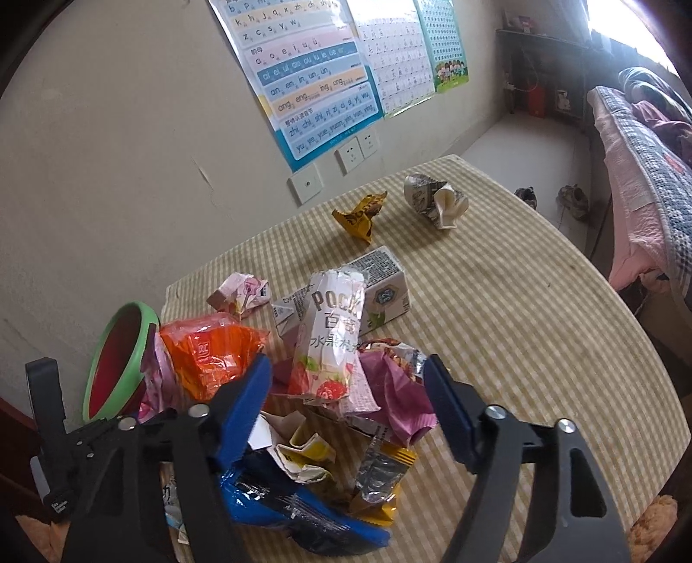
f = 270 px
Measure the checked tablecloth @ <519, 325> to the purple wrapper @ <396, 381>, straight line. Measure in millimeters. 134
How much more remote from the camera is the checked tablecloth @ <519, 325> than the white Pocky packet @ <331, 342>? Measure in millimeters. 53
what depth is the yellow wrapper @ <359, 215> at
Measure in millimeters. 283
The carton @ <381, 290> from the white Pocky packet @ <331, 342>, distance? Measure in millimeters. 79
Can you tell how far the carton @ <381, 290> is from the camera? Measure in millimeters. 205
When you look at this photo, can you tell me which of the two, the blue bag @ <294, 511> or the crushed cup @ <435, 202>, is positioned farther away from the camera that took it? crushed cup
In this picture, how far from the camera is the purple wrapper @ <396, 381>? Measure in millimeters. 143
